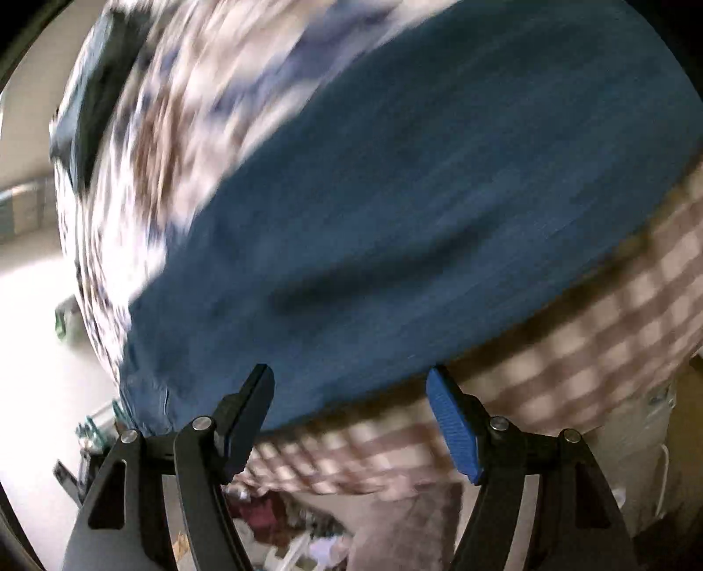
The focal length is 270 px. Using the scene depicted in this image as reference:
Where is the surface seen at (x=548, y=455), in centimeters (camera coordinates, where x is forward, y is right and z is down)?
(5.5, 6.0, 4.8)

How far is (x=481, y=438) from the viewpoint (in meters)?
0.064

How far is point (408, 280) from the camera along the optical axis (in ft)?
0.331

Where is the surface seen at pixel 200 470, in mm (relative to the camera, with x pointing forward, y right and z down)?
(50, -38, 44)

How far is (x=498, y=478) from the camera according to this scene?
0.156ft

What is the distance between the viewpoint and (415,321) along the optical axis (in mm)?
103

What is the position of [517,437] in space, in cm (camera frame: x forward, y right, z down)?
(5.9, 4.8, 4.1)

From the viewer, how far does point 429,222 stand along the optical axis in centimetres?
9.0

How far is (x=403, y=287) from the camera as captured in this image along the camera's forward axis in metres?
0.103

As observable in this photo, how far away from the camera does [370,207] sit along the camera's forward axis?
97 millimetres

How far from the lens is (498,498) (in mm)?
42

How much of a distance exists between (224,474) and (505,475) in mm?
75

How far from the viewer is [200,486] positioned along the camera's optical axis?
0.045 meters

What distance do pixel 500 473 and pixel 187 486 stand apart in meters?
0.076
